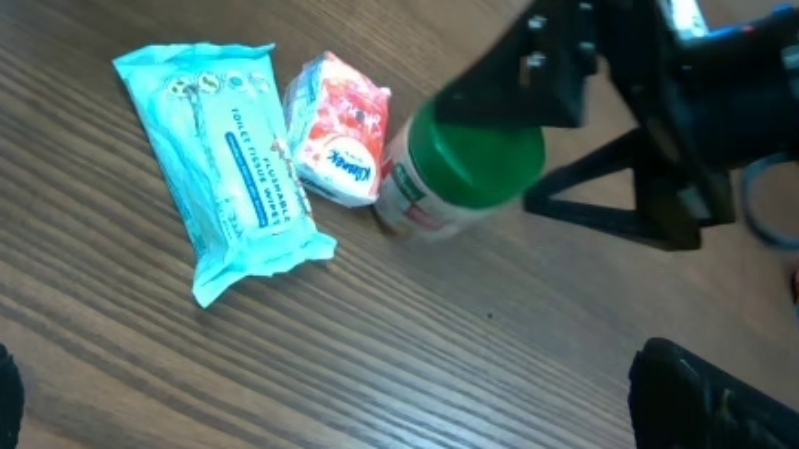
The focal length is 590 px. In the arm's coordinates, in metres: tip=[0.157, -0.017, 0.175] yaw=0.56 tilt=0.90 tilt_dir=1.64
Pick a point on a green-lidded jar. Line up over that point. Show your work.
Green-lidded jar: at (458, 170)
Spot straight below the gripper: (90, 359)
Offset right in the picture ≈ 0.143 m
Offset up in the picture ≈ 0.089 m
Picture right, in the arm's axes = (cos(yaw), sin(yaw)) = (cos(0.56), sin(0.56)) = (0.847, 0.531)
Picture up, in the arm's axes = (-sin(yaw), cos(yaw)) = (-0.531, 0.847)
Move = offset right × picture right + offset up × picture up = 0.143 × (0.847, 0.531) + 0.089 × (-0.531, 0.847) = (0.074, 0.151) m
Target = tip + move = (0.157, -0.017) + (0.074, 0.151) = (0.231, 0.134) m
Distance to move = √(0.074² + 0.151²) = 0.168 m
Already lined up (within 0.02 m)? 0.168 ≥ 0.02, so no
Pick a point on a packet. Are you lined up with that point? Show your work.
Packet: at (336, 103)
Spot straight below the gripper: (90, 359)
Offset right in the picture ≈ 0.103 m
Offset up in the picture ≈ 0.132 m
Picture right, in the arm's axes = (cos(yaw), sin(yaw)) = (cos(0.56), sin(0.56)) = (0.847, 0.531)
Picture up, in the arm's axes = (-sin(yaw), cos(yaw)) = (-0.531, 0.847)
Move = offset right × picture right + offset up × picture up = 0.103 × (0.847, 0.531) + 0.132 × (-0.531, 0.847) = (0.017, 0.166) m
Target = tip + move = (0.157, -0.017) + (0.017, 0.166) = (0.174, 0.149) m
Distance to move = √(0.017² + 0.166²) = 0.167 m
Lined up (within 0.02 m)? 0.167 ≥ 0.02, so no
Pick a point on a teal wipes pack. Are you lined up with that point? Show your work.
Teal wipes pack: at (203, 88)
Spot straight below the gripper: (90, 359)
Offset right in the picture ≈ 0.031 m
Offset up in the picture ≈ 0.125 m
Picture right, in the arm's axes = (cos(yaw), sin(yaw)) = (cos(0.56), sin(0.56)) = (0.847, 0.531)
Picture up, in the arm's axes = (-sin(yaw), cos(yaw)) = (-0.531, 0.847)
Move = offset right × picture right + offset up × picture up = 0.031 × (0.847, 0.531) + 0.125 × (-0.531, 0.847) = (-0.040, 0.122) m
Target = tip + move = (0.157, -0.017) + (-0.040, 0.122) = (0.117, 0.105) m
Distance to move = √((-0.040)² + 0.122²) = 0.128 m
Lined up (within 0.02 m)? 0.128 ≥ 0.02, so no
